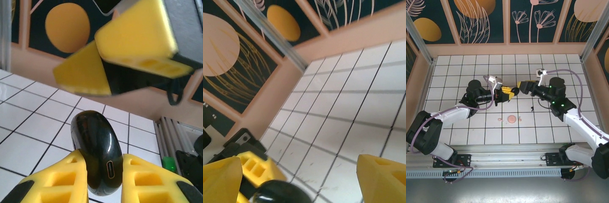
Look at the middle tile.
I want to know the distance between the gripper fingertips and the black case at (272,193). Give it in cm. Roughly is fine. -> 4
